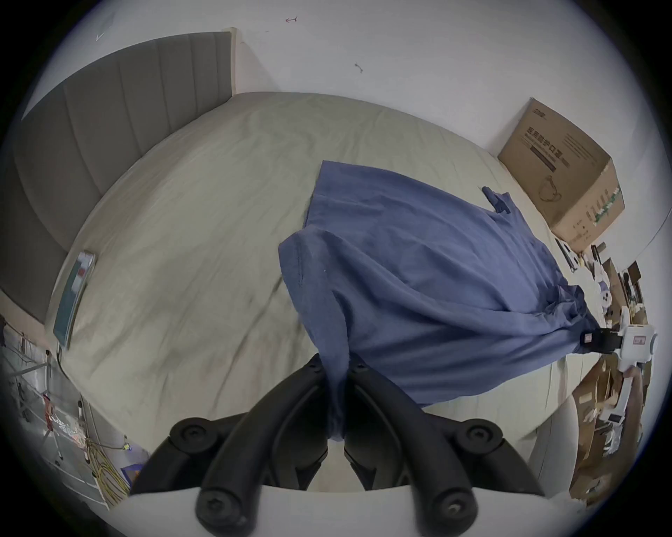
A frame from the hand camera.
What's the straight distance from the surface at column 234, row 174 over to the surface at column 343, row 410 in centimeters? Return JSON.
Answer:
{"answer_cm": 34.4}
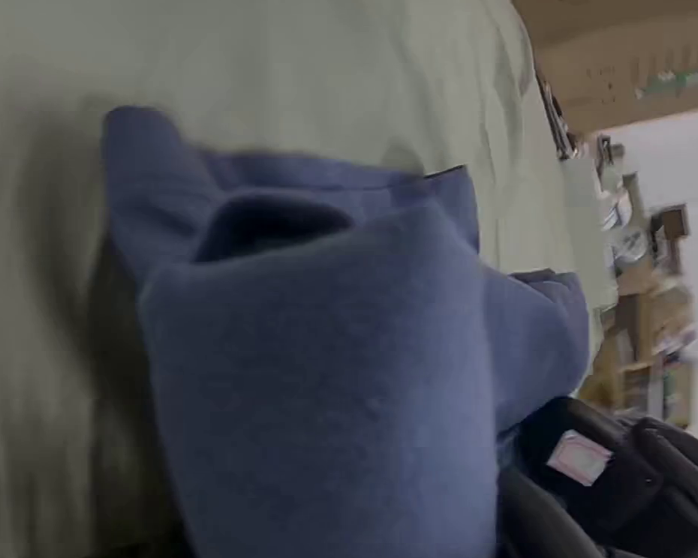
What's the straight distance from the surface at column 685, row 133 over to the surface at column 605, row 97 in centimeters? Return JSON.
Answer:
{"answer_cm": 222.9}
